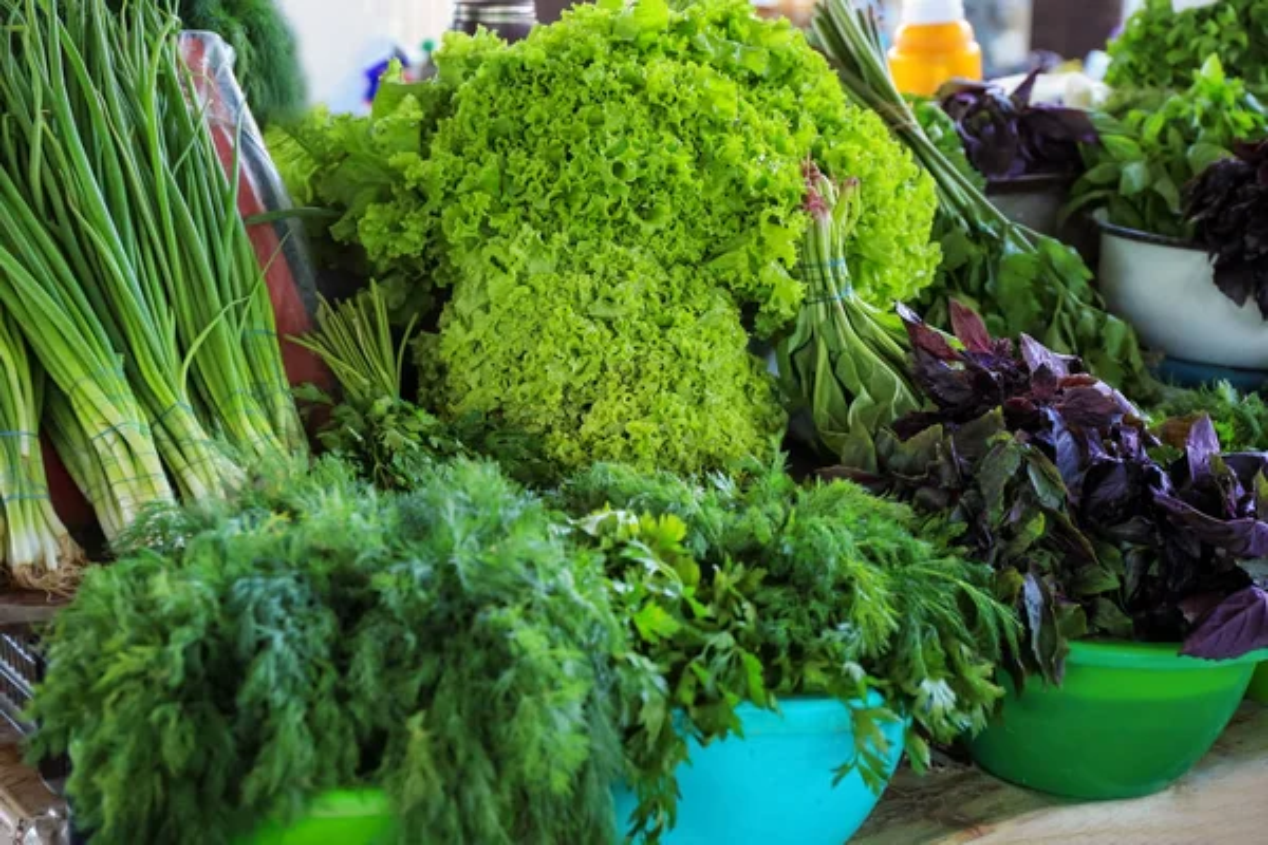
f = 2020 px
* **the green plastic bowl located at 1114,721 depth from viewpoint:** 5.3 feet
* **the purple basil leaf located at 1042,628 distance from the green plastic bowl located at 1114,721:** 0.4 feet
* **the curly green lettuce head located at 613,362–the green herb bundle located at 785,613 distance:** 1.3 feet
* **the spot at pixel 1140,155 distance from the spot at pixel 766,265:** 2.3 feet
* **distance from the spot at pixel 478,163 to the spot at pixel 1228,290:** 2.7 feet
